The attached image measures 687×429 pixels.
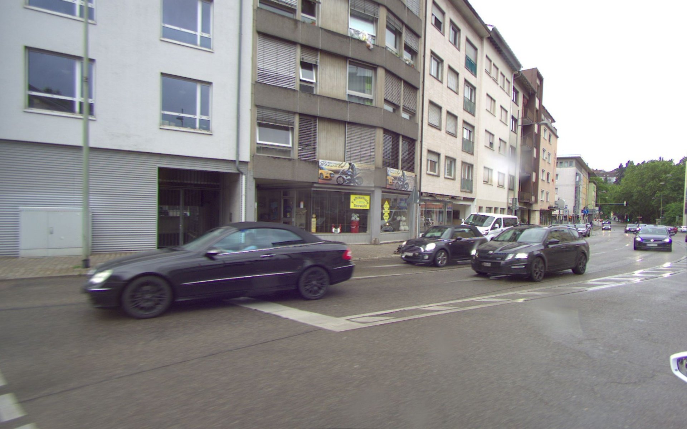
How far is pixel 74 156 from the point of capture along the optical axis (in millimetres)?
11527

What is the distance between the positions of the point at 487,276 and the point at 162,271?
7748mm

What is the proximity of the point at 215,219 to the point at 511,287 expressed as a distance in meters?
14.7

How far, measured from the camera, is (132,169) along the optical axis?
12366 mm

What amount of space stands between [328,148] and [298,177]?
2117 mm

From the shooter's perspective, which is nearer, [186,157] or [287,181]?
[186,157]

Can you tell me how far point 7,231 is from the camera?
10758 mm

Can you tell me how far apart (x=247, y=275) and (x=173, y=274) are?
113 cm

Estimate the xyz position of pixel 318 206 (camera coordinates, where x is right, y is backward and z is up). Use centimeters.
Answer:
(-201, -2623, 74)

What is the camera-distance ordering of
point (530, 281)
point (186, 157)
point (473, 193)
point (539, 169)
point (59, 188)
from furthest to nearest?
1. point (539, 169)
2. point (473, 193)
3. point (186, 157)
4. point (59, 188)
5. point (530, 281)

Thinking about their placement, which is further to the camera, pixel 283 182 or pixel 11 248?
pixel 283 182

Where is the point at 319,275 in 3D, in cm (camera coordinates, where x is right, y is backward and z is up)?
(-51, -665, -106)

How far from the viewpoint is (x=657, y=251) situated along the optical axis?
18.2 meters

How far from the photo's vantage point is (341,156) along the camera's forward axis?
16.7 meters

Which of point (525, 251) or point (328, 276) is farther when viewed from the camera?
point (525, 251)

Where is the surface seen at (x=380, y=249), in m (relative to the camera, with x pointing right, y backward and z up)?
(1.54, -15.53, -1.37)

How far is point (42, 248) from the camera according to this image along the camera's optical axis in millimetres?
10737

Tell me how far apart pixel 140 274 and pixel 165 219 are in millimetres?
11972

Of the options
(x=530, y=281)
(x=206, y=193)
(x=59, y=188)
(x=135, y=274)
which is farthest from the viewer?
(x=206, y=193)

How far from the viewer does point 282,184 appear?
57.5 feet

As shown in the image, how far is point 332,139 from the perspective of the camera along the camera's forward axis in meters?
16.4

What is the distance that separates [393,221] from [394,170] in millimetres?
4176

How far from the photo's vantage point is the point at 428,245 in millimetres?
12324
